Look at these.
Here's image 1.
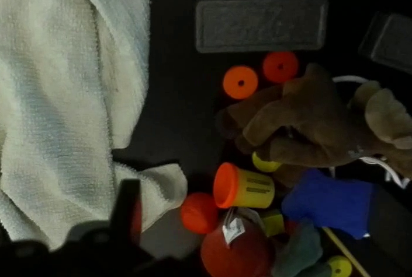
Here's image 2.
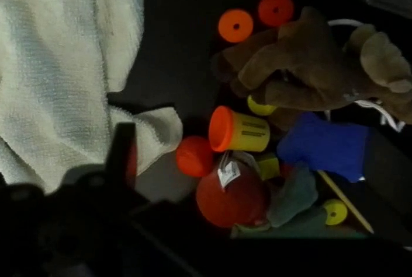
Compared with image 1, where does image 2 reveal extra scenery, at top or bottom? Bottom
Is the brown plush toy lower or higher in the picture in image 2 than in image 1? Higher
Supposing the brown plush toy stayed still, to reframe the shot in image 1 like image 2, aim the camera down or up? Down
